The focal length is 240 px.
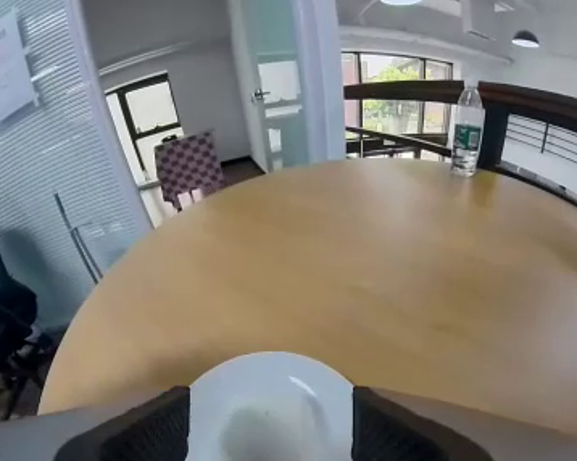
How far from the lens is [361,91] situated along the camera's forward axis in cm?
112.7

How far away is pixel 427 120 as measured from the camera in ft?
16.721

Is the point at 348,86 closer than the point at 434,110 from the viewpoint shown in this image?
Yes

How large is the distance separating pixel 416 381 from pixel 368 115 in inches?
215.68

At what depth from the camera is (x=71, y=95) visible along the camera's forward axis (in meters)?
0.765

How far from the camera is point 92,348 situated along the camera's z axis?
8.13 inches

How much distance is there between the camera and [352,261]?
29.6 cm

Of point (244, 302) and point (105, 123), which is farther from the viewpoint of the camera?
point (105, 123)

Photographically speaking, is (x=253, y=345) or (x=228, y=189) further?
(x=228, y=189)

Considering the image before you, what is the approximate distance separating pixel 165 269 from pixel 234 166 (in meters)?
3.882

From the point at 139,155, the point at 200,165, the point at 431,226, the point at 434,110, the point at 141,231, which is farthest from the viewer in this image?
the point at 434,110

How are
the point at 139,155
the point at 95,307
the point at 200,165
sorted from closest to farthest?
1. the point at 95,307
2. the point at 200,165
3. the point at 139,155

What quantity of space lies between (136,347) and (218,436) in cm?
14.3

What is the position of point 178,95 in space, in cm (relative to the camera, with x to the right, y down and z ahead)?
(-171.2, -221.2, 350.6)

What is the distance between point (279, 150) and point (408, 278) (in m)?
1.594

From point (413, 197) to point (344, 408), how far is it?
41.2 centimetres

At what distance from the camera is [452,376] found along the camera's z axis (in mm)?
151

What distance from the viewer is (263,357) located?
180 millimetres

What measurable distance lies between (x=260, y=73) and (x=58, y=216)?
5.210 feet

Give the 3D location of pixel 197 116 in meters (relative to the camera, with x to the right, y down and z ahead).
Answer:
(-1.455, -1.906, 3.735)

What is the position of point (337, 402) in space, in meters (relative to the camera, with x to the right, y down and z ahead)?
(0.036, 0.118, 0.142)

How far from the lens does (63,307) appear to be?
3.682ft

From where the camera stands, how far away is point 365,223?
1.237 feet
